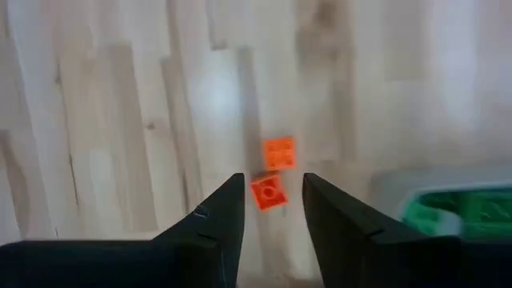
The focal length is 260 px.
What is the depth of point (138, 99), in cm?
28.7
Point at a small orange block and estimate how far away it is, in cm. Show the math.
Location: (269, 194)
Edge pixels: (263, 176), (273, 206)
Span in the image = sqrt((273 - 263)**2 + (206 - 176)**2) = 32 px
Actual span ~ 3.3 cm
Depth = focal length * actual span / span in the image = 260 * 3.3 / 32 = 26.8 cm
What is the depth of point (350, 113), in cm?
27.4
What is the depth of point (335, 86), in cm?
27.2
